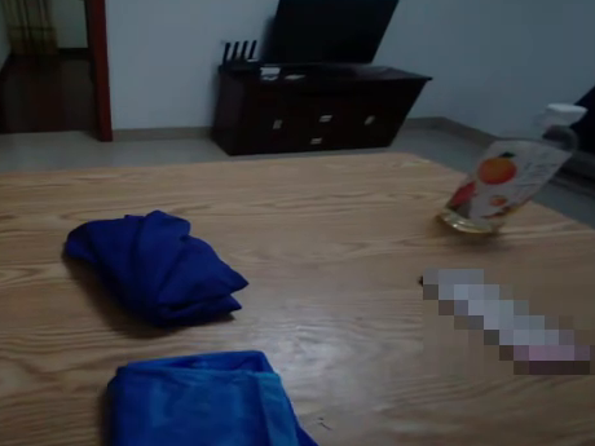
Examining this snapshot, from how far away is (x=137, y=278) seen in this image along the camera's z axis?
401 millimetres

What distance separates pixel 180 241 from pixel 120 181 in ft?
1.10

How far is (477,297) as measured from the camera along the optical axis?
0.59 meters

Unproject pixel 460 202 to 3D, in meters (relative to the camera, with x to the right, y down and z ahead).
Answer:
(0.228, -0.039, 0.748)

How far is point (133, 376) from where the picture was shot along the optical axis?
11.85 inches

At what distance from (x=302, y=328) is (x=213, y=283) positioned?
0.12 m

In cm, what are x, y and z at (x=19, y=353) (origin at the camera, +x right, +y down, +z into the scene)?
(-26.4, 17.5, 32.3)

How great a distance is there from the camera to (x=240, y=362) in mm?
376

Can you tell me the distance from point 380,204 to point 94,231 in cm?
51.3

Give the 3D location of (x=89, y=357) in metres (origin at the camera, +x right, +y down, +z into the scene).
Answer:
(-0.196, 0.179, 0.347)

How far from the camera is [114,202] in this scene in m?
0.63

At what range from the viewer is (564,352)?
0.55 metres

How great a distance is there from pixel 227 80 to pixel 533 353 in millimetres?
2343

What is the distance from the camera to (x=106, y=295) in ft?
1.35

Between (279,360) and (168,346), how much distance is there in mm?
112

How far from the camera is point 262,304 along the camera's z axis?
489mm

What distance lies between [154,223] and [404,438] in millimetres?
361

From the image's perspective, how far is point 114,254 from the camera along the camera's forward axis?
0.42m
